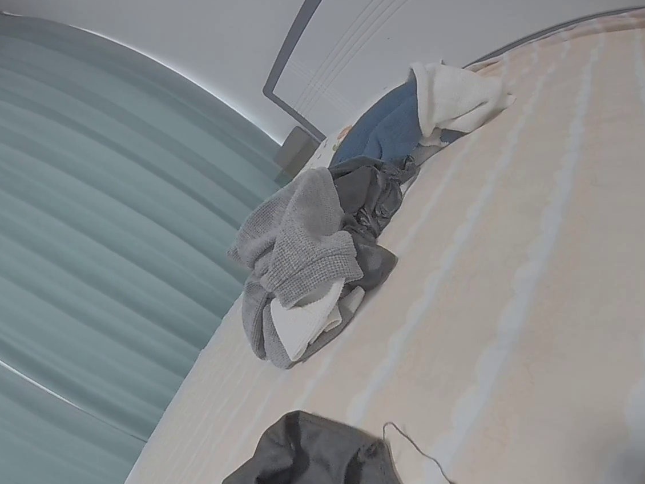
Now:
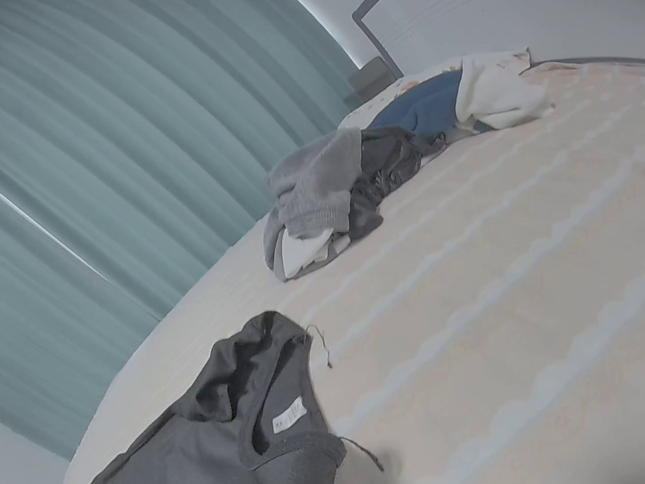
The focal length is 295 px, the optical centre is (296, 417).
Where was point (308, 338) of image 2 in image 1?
[381, 445]
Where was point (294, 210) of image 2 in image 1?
[284, 268]
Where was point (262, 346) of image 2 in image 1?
[297, 469]
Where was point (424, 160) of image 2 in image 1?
[404, 187]
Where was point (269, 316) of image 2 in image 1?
[291, 420]
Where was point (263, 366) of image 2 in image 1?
out of view
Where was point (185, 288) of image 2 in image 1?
[165, 403]
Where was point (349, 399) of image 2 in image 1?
out of view
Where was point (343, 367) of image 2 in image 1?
out of view
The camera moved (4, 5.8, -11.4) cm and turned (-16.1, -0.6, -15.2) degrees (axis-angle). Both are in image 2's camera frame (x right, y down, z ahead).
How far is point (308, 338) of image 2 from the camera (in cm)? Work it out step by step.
Same point in image 1: (381, 445)
Lens distortion: small
Corrected for the turn = (381, 445) rotated by (16.1, 0.6, 15.2) degrees = (385, 384)
Disparity in x = 385 − 308 = 77 px
Pixels from centre = 385 − 296 = 89 px
Depth = (focal length × move right − pixels from centre × move ahead) / disparity = (295 × 4 − 89 × (-11.4)) / 77 = (1180 − (-1014.6)) / 77 = 2194.6 / 77 = 28.5 cm
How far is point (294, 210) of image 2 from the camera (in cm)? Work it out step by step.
Same point in image 1: (284, 268)
Lens distortion: too large to triangulate
Depth ≈ 31.8 cm
